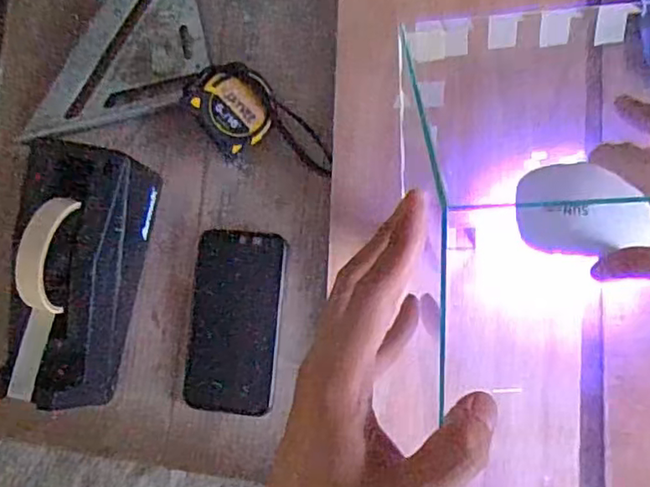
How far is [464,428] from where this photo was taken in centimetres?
25.1

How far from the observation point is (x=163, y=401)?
529 mm

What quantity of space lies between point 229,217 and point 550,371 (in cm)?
29.1

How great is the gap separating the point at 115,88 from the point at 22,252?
18.5cm

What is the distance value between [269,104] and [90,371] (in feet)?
0.848

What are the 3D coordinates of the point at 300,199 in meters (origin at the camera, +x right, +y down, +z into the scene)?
(-0.021, -0.037, 0.525)

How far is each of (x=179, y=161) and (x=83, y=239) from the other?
0.121 meters

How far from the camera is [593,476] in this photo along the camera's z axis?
0.492m

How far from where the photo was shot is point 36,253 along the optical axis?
42.1 centimetres

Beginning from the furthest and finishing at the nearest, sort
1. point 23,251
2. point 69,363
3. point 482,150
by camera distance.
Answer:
point 482,150, point 69,363, point 23,251

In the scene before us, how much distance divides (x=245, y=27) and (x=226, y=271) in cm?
21.5

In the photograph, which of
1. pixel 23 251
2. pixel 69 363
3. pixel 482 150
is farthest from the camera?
pixel 482 150

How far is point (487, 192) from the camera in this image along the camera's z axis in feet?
1.691

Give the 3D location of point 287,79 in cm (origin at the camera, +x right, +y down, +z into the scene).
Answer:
(-3.2, -14.0, 53.2)

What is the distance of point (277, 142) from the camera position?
1.722 feet

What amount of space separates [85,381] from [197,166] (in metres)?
0.201

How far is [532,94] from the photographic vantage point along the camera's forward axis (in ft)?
1.645

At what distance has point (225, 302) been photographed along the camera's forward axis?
53.5 cm

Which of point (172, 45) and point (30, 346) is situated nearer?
point (30, 346)

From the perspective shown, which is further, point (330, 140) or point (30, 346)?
point (330, 140)

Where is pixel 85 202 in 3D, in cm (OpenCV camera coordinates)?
(-17.6, -3.0, 45.3)

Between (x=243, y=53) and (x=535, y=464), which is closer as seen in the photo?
(x=535, y=464)

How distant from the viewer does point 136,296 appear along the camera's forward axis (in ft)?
1.759
